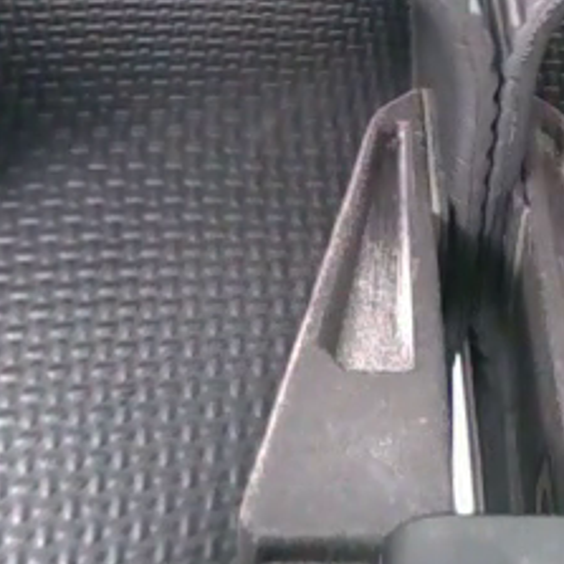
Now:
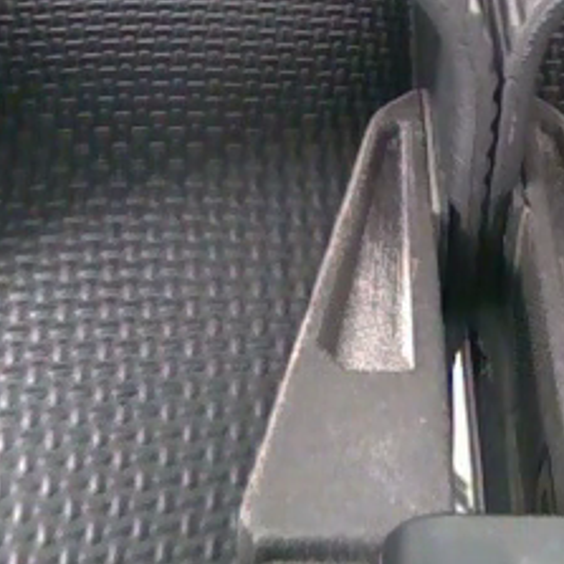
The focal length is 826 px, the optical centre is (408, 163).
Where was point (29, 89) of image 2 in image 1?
moved
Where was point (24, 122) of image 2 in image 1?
moved
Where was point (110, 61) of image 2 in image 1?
moved
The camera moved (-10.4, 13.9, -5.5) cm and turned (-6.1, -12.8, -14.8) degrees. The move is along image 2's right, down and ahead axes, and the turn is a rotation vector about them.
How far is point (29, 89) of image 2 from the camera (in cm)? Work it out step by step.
Same point in image 1: it moved, so can't triangulate
Depth by eye ≈ 13.0 cm
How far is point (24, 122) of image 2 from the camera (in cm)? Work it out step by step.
Same point in image 1: it moved, so can't triangulate
Depth by eye ≈ 12.8 cm
